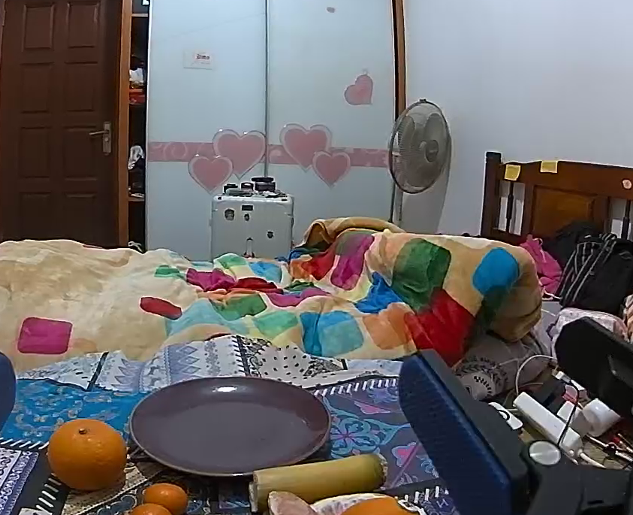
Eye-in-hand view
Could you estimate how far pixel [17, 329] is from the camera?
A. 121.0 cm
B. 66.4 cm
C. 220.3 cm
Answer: B. 66.4 cm
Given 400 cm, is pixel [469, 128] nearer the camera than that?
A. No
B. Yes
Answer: B. Yes
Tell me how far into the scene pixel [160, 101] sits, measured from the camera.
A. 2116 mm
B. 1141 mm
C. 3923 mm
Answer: A. 2116 mm
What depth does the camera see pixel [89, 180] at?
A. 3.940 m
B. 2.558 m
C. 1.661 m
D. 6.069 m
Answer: B. 2.558 m
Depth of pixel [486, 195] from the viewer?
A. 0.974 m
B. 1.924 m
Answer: B. 1.924 m
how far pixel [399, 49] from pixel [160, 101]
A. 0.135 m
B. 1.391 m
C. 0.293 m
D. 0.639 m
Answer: B. 1.391 m
